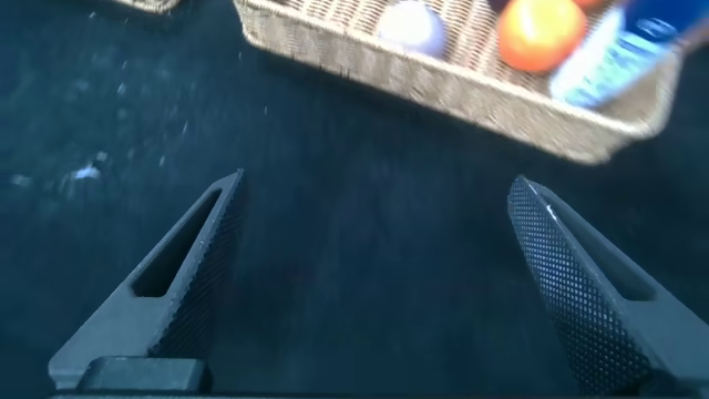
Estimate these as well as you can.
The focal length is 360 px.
From the lens, the point at (362, 248) is about 327mm away.
The picture puts the point at (111, 59) at a depth of 391mm.
The distance from the camera to the point at (57, 232) is 338mm.
The distance from the camera to the point at (263, 214) is 340mm.
Relative to the camera, the point at (689, 187) sits at a depth of 332mm.
Weighing the point at (304, 380) against the point at (187, 299) for camera distance, the nearer is the point at (187, 299).
Going straight from the point at (57, 232) to the point at (263, 214) covers 197mm.
As the crow flies, the point at (362, 248) to the point at (304, 380) is 121mm.
